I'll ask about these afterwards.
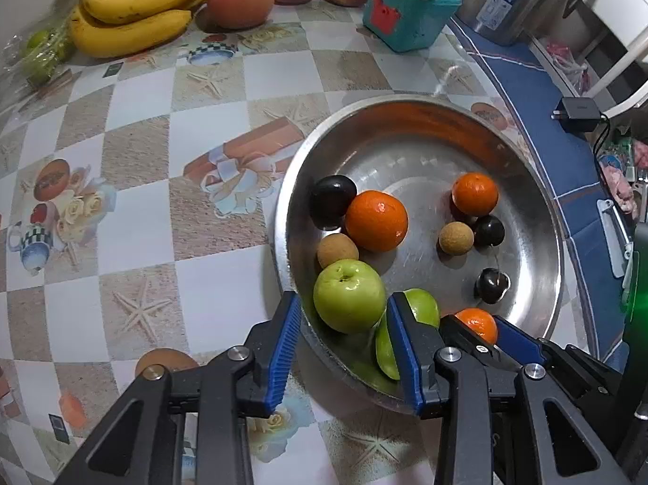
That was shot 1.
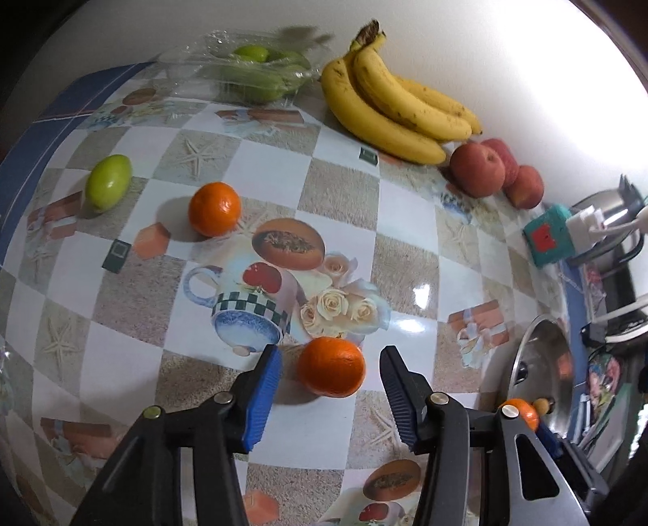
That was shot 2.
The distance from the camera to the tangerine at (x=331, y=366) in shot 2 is five inches.
